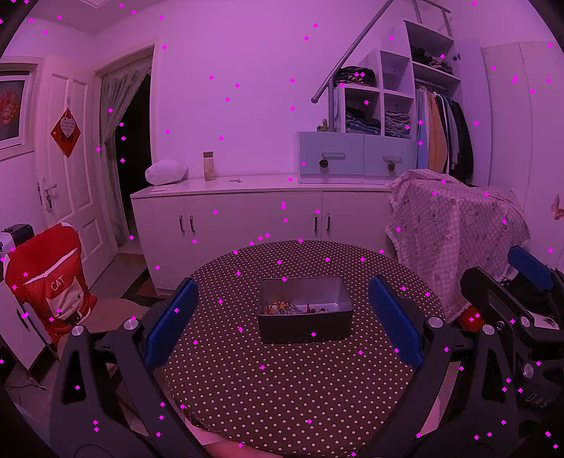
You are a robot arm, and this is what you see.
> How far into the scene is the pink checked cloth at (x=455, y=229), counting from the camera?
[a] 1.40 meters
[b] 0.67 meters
b
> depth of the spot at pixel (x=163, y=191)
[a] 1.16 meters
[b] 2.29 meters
a
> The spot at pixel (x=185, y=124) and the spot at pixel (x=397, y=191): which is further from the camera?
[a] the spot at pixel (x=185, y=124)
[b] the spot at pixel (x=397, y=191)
a
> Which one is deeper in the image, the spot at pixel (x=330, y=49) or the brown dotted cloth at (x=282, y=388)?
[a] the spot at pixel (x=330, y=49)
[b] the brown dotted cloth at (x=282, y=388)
a
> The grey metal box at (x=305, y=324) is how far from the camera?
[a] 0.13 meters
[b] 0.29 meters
b
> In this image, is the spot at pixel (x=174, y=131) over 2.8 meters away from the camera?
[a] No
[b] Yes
a
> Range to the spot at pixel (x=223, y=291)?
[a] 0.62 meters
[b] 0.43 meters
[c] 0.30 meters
b
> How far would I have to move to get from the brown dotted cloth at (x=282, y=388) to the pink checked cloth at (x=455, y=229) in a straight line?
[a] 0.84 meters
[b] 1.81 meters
a
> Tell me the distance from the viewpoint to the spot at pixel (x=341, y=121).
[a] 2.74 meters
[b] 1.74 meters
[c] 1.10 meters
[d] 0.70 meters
c
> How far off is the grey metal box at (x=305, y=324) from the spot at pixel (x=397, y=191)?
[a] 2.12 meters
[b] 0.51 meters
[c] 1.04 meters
c
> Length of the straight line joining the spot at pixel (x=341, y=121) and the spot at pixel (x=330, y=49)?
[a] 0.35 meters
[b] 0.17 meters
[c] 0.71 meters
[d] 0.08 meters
c
